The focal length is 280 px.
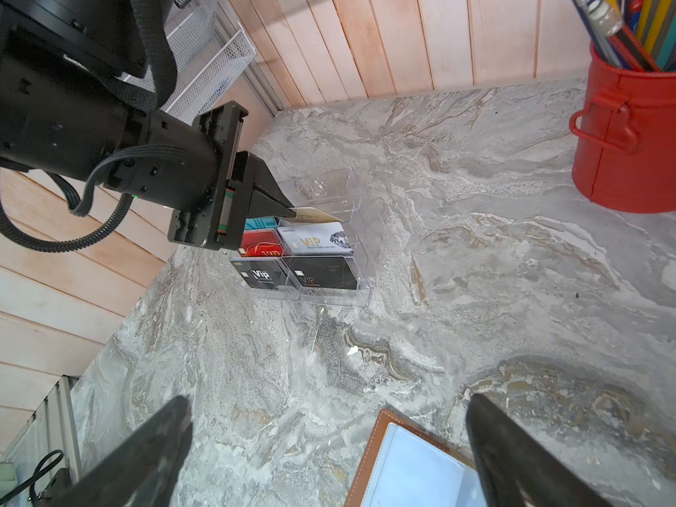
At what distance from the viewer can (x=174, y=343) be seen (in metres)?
0.437

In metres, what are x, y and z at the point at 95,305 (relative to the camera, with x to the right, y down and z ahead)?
(-0.506, 0.101, 0.571)

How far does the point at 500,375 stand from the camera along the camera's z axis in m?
0.228

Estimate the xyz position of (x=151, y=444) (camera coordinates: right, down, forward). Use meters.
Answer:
(-0.047, 0.045, 0.070)

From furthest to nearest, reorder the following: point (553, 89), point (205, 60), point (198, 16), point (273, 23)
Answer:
point (205, 60)
point (273, 23)
point (198, 16)
point (553, 89)

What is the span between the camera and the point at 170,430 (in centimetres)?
7.7

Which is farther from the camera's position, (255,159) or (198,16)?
(198,16)

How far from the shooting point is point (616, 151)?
210 mm

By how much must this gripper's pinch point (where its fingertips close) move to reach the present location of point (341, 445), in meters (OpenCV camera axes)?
(0.007, 0.111, 0.160)

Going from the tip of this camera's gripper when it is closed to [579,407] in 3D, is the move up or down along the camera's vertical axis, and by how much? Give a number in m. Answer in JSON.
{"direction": "down", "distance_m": 0.048}

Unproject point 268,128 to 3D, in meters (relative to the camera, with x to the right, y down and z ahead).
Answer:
(-0.172, -0.284, 0.677)

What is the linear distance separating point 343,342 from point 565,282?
0.203 meters

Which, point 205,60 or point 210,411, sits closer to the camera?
point 210,411

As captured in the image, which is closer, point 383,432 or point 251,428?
point 383,432

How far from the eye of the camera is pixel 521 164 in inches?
12.24

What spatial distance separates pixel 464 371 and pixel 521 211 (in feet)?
0.516

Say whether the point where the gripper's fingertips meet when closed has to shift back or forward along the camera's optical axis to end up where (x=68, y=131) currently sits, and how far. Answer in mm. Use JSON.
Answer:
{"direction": "forward", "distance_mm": 40}

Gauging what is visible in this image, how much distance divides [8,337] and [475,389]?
0.750 metres

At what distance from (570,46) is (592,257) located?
267 millimetres

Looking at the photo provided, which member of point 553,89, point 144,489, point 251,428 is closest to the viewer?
point 144,489

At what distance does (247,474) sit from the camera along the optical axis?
0.281m

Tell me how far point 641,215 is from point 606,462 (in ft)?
0.580

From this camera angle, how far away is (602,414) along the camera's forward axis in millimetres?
194

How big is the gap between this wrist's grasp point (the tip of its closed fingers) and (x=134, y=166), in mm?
165

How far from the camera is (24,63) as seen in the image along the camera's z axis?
121mm

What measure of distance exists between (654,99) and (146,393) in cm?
59.4

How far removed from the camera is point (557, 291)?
0.238 m
